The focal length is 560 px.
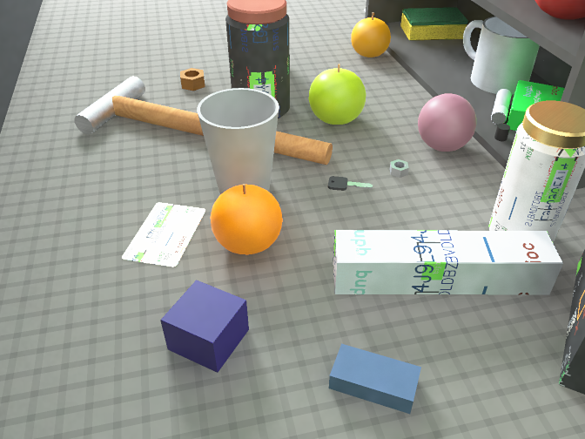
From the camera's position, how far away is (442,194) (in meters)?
0.597

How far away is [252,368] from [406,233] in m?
0.176

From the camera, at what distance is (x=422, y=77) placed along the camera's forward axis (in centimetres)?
78.5

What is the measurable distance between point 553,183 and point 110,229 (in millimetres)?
414

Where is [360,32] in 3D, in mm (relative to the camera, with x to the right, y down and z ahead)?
(101, -277, 823)

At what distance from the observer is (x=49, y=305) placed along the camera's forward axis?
1.584 ft

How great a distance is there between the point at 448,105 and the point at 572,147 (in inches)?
7.56

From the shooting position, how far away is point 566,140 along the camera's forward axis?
44.1 centimetres

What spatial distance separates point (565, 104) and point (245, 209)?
0.956ft

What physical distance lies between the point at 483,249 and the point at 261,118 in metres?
0.261

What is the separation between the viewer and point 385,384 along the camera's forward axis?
1.317 ft

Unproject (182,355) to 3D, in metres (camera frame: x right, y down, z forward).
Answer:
(-0.086, 0.107, 0.441)

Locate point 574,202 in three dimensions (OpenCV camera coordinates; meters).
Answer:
(0.301, -0.018, 0.586)

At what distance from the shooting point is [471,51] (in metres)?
0.793

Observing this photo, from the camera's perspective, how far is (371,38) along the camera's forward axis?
819 millimetres

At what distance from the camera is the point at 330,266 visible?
51.6cm

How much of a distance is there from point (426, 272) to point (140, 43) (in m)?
0.645

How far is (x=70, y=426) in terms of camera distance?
1.306ft
